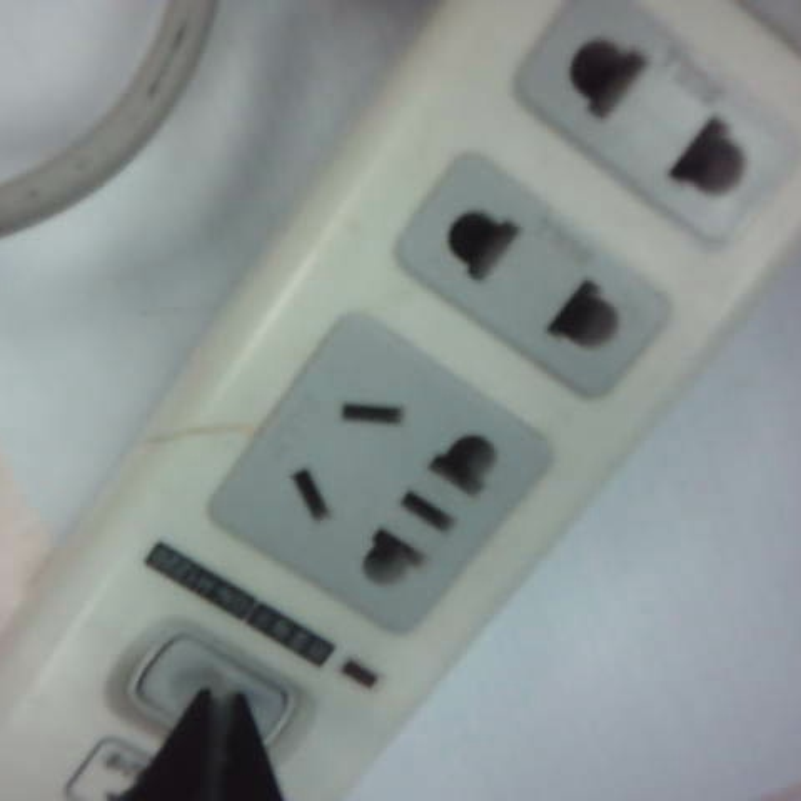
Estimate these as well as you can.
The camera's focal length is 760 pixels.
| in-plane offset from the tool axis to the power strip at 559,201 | right: 4.1 cm, then up: 5.6 cm |
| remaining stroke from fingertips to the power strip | 2.7 cm |
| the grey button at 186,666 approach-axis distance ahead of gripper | 1.0 cm |
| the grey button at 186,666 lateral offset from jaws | left: 0.6 cm |
